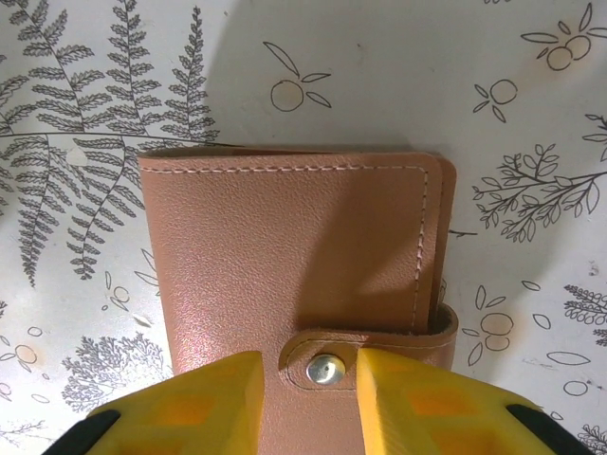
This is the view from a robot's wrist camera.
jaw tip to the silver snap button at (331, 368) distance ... 5 mm
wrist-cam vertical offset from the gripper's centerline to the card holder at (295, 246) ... 31 mm up
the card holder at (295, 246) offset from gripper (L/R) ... 4 mm left
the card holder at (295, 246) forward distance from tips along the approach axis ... 7 mm
